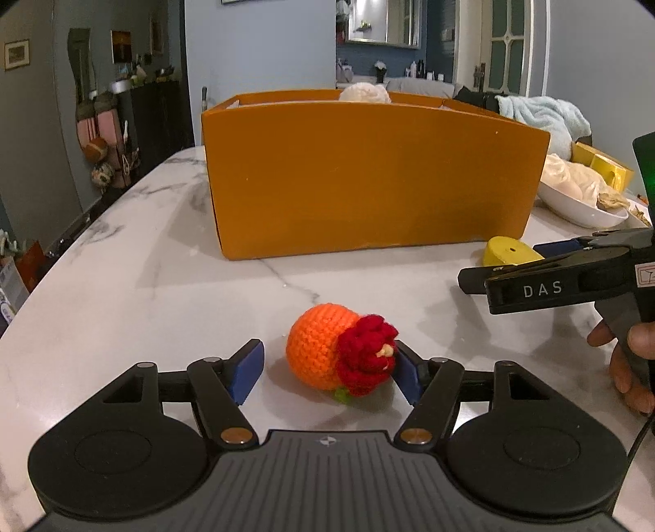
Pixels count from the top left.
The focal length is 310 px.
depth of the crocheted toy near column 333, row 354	4.7 inches.
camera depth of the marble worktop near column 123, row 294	7.2 inches.
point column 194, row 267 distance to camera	8.3 inches.
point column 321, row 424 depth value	4.8 inches.
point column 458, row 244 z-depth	9.8 inches.
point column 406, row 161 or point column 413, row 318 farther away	Point column 406, row 161.
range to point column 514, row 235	10.1 inches.
